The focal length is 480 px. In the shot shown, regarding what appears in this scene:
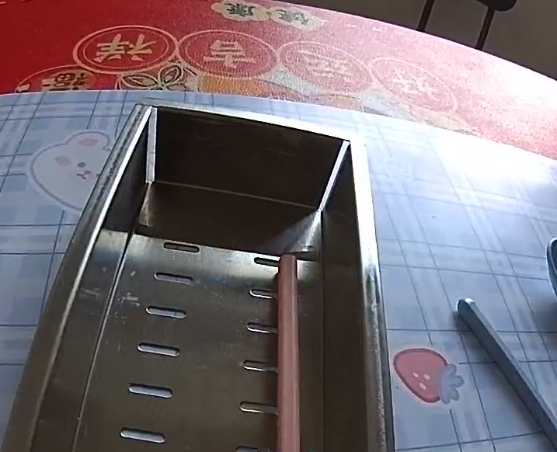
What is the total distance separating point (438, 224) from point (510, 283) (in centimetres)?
4.8

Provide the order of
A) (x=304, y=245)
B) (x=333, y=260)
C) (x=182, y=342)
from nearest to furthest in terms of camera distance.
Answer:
(x=182, y=342) < (x=333, y=260) < (x=304, y=245)

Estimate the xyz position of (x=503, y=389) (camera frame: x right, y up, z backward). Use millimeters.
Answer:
(95, -64, -176)

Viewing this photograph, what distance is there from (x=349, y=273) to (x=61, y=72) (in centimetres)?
23.5

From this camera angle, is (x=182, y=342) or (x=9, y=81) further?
(x=9, y=81)

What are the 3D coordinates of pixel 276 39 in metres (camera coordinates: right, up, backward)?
(-0.002, 0.151, -0.364)

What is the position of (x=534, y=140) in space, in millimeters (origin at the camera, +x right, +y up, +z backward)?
(210, 82, -357)

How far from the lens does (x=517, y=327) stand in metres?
0.20

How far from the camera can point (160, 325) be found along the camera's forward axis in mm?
164

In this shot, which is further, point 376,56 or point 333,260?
point 376,56

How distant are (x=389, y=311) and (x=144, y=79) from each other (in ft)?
0.67

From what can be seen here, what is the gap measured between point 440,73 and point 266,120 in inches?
10.42

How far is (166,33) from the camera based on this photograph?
0.34 m

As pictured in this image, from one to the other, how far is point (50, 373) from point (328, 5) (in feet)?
3.87

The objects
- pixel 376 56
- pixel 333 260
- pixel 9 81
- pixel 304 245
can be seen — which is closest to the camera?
pixel 333 260

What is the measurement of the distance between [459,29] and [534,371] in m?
1.19

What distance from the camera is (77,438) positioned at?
0.421 feet

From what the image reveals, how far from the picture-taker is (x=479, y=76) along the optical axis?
0.42 metres

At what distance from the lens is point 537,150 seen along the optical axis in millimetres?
346

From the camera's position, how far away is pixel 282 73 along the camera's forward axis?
32.1 centimetres

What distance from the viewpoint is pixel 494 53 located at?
123.5 cm

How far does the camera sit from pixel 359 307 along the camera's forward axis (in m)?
0.14
